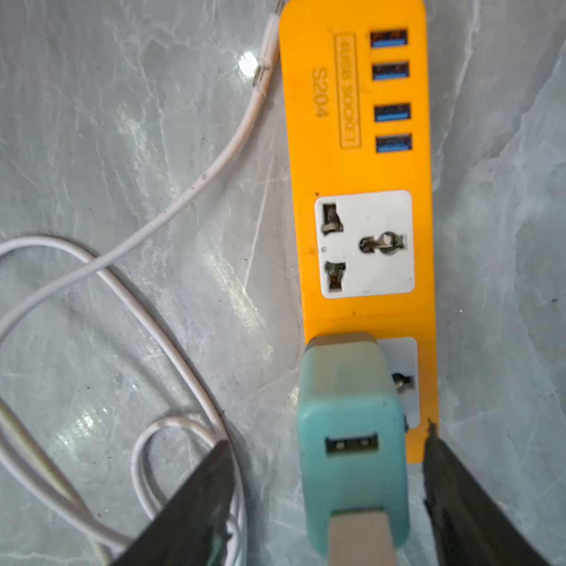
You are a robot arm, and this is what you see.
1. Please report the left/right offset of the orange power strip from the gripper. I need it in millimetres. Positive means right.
+9
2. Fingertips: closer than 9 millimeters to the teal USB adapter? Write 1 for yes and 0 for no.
0
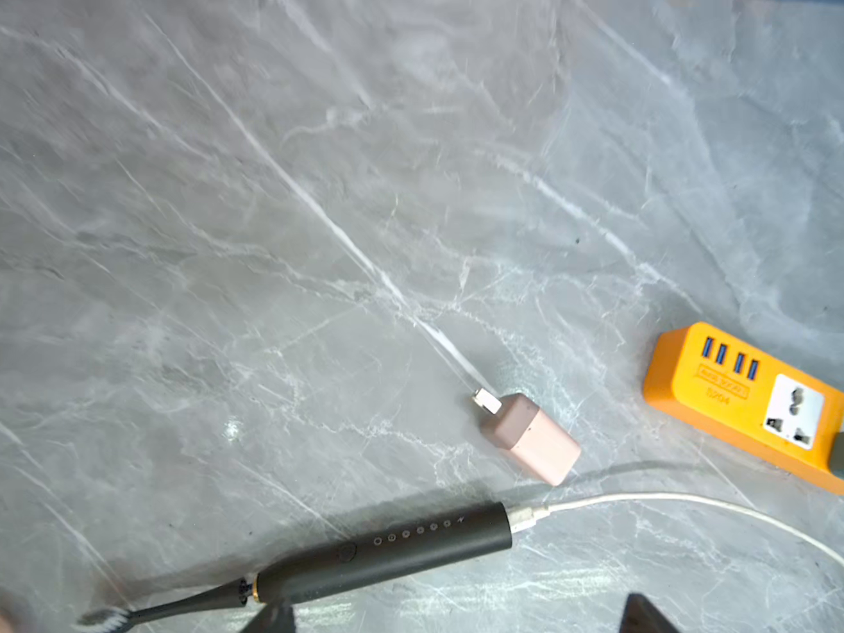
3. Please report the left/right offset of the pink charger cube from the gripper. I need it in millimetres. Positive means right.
+37
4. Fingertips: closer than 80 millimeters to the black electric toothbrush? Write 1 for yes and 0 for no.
0
